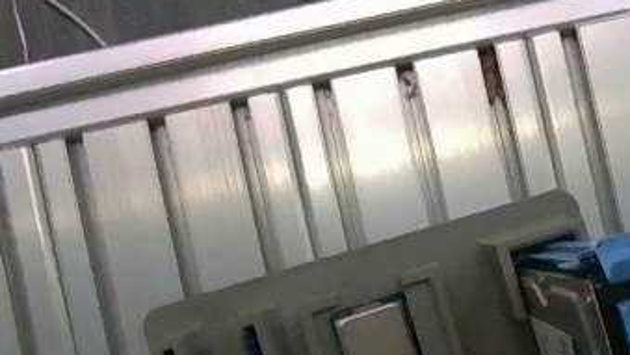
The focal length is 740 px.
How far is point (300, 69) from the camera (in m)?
0.348
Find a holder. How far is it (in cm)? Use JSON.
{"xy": [223, 350], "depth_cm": 33.5}
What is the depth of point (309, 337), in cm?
32.7
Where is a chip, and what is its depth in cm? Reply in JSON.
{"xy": [376, 342], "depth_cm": 32.8}
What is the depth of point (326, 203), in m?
0.348
